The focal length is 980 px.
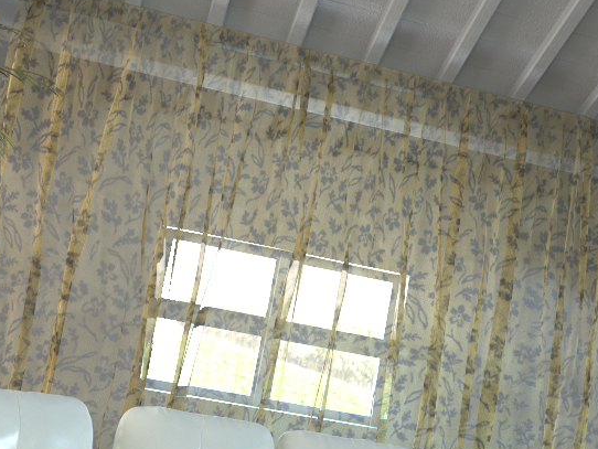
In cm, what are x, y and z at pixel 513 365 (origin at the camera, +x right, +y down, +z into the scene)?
(231, 152, 1053)

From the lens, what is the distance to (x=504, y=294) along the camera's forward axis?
14.8 m

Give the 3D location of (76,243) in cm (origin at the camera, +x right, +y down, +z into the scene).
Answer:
(-354, 29, 1581)

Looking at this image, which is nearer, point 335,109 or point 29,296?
point 335,109

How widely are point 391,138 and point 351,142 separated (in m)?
0.61

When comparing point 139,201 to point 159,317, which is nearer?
point 159,317

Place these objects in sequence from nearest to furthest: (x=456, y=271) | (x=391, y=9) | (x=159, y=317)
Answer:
1. (x=391, y=9)
2. (x=159, y=317)
3. (x=456, y=271)

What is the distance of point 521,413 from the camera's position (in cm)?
1044

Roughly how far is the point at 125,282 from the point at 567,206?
4975 mm

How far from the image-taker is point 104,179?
1089 cm

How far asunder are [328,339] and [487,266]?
1.87 m

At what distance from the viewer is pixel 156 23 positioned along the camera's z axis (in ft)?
36.7

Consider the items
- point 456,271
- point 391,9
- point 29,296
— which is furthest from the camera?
point 29,296

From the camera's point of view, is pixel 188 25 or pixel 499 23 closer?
pixel 499 23

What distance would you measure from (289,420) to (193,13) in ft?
20.0

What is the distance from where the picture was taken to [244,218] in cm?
1073

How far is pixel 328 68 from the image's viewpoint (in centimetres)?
1105

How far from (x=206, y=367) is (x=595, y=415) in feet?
14.0

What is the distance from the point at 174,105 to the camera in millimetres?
10903

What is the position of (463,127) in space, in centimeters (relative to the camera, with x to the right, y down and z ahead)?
(260, -153, 1526)

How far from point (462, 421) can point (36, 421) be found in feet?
37.6

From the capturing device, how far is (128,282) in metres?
10.4

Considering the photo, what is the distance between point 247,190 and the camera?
1103cm
